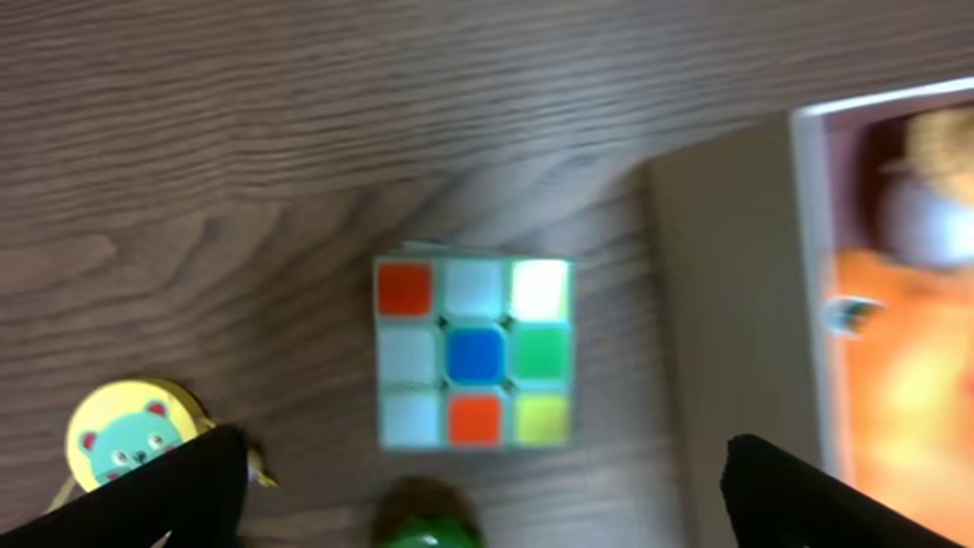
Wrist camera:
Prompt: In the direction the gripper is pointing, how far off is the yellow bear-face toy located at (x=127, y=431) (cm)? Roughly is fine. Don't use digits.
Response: Seven centimetres

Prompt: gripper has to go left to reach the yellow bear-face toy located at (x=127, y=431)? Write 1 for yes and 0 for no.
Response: 1

